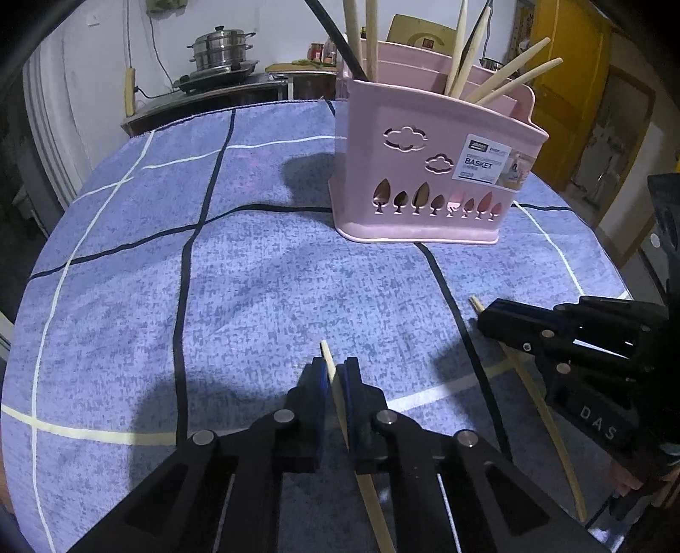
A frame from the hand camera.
The surface at (313, 93) lies at roughly 101.1cm from the camera.
Between the surface at (181, 411) and the surface at (140, 265), the greater distance from the camera belongs to the surface at (140, 265).
The surface at (181, 411) and the surface at (456, 158) sit about 21.2cm from each other.
Measured from the camera, the surface at (231, 449) is 6.5cm away.
The picture puts the surface at (456, 158) at a depth of 13.3cm.
A straight line from the surface at (231, 449) to the surface at (140, 265) would be 15.9cm long.
The distance separating the surface at (400, 186) and the surface at (486, 412) is roughly 14.4cm.
